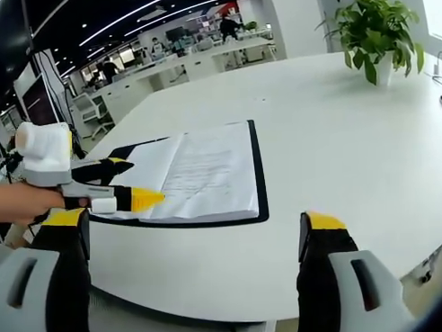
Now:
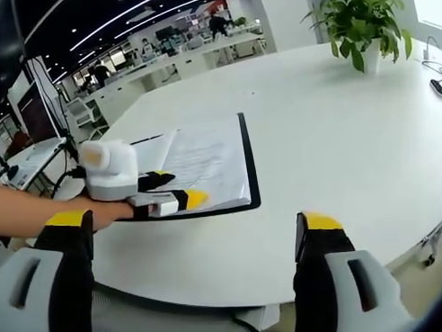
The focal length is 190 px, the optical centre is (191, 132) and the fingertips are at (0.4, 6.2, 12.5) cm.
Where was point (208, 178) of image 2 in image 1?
[215, 186]
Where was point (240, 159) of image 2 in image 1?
[249, 169]
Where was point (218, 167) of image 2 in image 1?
[226, 176]
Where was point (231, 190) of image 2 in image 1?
[238, 200]
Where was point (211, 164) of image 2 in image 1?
[218, 171]
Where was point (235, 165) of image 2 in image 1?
[244, 174]
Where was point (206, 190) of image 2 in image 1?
[212, 198]
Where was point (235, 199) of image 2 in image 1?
[242, 210]
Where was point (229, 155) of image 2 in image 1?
[237, 163]
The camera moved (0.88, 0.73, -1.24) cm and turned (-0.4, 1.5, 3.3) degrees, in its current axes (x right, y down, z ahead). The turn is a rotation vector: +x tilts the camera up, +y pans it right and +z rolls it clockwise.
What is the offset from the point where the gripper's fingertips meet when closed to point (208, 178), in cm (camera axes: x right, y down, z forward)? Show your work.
In image 1: (215, 186)
Lens distortion: small
Corrected for the turn = (215, 186) rotated by (0.4, -1.5, -3.3) degrees = (213, 183)
Shift in x = 213 - 208 = 5 px, too small to triangulate
Depth ~ 34.0 cm
Right of the camera ~ 3.3 cm
Down from the camera ~ 8.4 cm
From the fingertips = (right, down, depth) - fingertips = (3.3, 8.4, 34.0) - (0.4, 6.2, 12.5) = (2.9, 2.2, 21.5) cm
Would closing now pinch that exact spot? no
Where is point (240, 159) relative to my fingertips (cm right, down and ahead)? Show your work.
In image 1: (249, 169)
Lens distortion: small
Corrected for the turn = (249, 169) rotated by (0.4, -1.5, -3.3) degrees = (246, 164)
Shift in x = 246 - 240 = 6 px, too small to triangulate
Depth ~ 35.2 cm
Right of the camera ~ 9.4 cm
Down from the camera ~ 5.2 cm
From the fingertips = (right, down, depth) - fingertips = (9.4, 5.2, 35.2) - (0.4, 6.2, 12.5) = (9.0, -1.0, 22.7) cm
Would closing now pinch that exact spot? no
